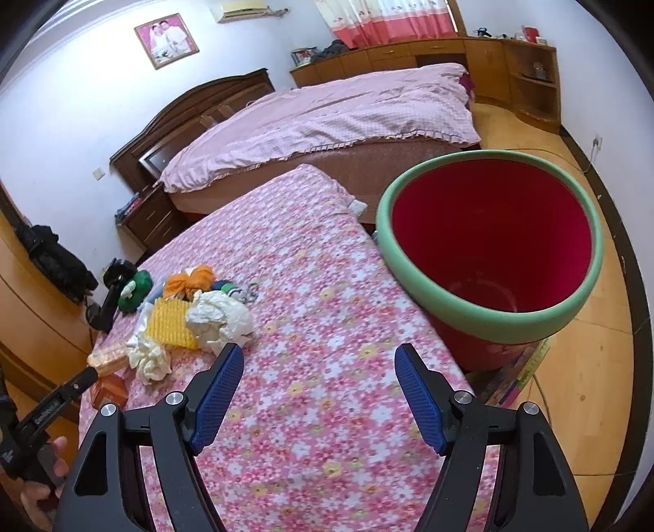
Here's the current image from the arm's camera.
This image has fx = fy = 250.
### I need to know which is nearer the camera, the point at (266, 222) or the point at (474, 181). Tell me briefly.
The point at (474, 181) is closest.

### Need depth of the point at (403, 325) from the camera. Tell me briefly.
The camera is 18.0 centimetres from the point at (403, 325).

### Would you say the point at (200, 369) is behind the point at (123, 244), depth-wise, from the camera's view? True or false?
False.

### Based on this photo, what's the distance between the point at (123, 244) and the point at (403, 325)? Tell me briefly.
I get 228.7 centimetres.

